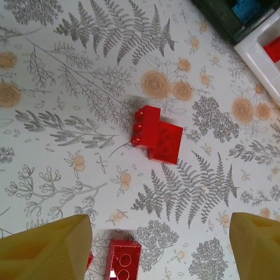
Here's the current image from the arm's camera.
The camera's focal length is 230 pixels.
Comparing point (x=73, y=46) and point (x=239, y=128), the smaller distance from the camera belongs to point (x=73, y=46).
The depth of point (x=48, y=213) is 24.9cm.
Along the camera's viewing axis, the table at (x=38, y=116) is 26.0cm out.
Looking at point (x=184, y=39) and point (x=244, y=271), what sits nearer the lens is point (x=244, y=271).
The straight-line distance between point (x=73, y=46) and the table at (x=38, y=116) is 9.6cm.
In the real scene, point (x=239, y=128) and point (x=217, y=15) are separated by 16.7cm, point to point.
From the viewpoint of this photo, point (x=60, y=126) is 26.5cm away.
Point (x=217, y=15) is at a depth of 31.3cm.
